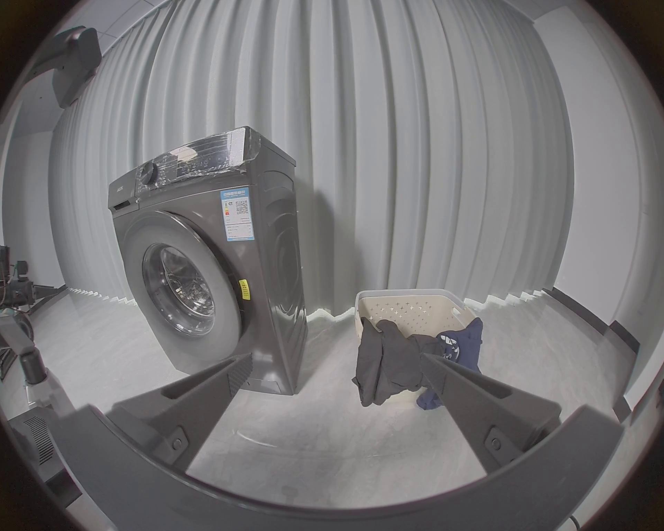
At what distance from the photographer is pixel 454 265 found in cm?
98.5

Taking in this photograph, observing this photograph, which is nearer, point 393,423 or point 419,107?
point 393,423

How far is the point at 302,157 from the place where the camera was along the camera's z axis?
774mm

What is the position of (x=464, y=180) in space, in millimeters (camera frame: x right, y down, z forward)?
(741, -476, 810)

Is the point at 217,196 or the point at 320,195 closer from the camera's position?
the point at 217,196

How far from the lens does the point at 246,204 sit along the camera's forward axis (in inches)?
13.21

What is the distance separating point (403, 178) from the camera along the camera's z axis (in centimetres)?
81.9

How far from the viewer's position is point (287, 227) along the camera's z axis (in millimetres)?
584

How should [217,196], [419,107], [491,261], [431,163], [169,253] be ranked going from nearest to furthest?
1. [217,196]
2. [169,253]
3. [419,107]
4. [431,163]
5. [491,261]

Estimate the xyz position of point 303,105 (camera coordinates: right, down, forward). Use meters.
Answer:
(-0.137, -0.768, 0.685)

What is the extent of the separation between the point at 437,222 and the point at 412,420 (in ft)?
3.019

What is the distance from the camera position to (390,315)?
2.226 feet

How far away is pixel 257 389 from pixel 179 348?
325 millimetres

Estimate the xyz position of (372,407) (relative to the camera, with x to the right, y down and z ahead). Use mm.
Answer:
(146, 513, 538)

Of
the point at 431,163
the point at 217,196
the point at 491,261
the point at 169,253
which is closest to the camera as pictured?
the point at 217,196

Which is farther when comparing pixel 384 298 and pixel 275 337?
pixel 384 298

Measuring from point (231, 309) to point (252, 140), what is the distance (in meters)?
0.368

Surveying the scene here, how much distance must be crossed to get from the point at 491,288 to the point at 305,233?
1.377m

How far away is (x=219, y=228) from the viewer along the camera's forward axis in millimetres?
355

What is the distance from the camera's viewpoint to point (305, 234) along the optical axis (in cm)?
90.4

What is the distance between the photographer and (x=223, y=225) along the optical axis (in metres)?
0.352

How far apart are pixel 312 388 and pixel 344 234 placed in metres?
0.713

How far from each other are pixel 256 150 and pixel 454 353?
0.684m
